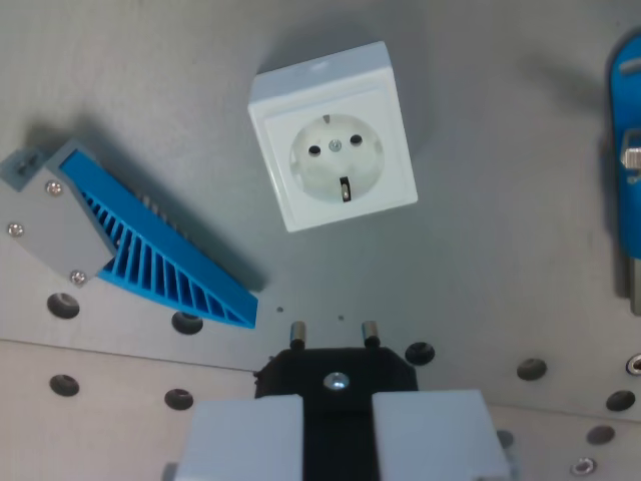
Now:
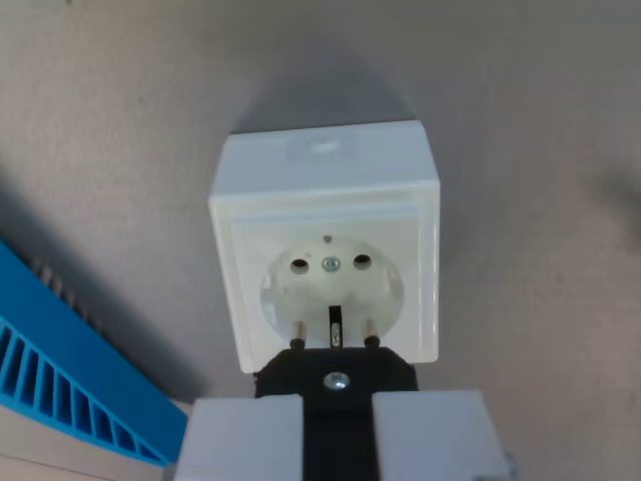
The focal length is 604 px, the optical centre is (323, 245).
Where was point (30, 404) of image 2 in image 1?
[148, 288]
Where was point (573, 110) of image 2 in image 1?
[488, 14]
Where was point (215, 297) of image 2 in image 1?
[264, 201]
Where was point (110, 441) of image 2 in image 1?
[206, 310]
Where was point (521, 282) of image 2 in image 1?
[482, 152]
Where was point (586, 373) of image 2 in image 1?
[549, 219]
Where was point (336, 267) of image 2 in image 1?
[338, 147]
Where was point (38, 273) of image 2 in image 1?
[140, 199]
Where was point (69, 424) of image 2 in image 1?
[177, 300]
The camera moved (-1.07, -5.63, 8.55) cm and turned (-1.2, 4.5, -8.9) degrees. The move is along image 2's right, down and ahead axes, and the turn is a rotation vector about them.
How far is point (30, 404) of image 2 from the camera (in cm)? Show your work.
Same point in image 1: (148, 288)
Lens distortion: small
Without the rotation = (148, 288) rotated by (1.2, -4.5, 8.9) degrees = (92, 244)
Parallax in y = 244 − 404 = -160 px
Pixels from centre = 244 − 245 = -1 px
Depth = (focal length × move down − pixels from centre × move ahead) ÷ parallax = (604 × (-5.63) − (-1) × 8.55) ÷ (-160) = (-3400.52 − (-8.55)) ÷ (-160) = -3391.97 ÷ (-160) = 21.2 cm
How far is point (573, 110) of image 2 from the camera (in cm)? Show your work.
Same point in image 1: (488, 14)
Lens distortion: small
Without the rotation = (488, 14) rotated by (1.2, -4.5, 8.9) degrees = (473, 29)
Parallax in x = 473 − 573 = -100 px
Pixels from centre = 473 − 323 = 150 px
Depth = (focal length × move right − pixels from centre × move ahead) ÷ parallax = (604 × (-1.07) − 150 × 8.55) ÷ (-100) = (-646.28 − 1282.5) ÷ (-100) = -1928.78 ÷ (-100) = 19.3 cm
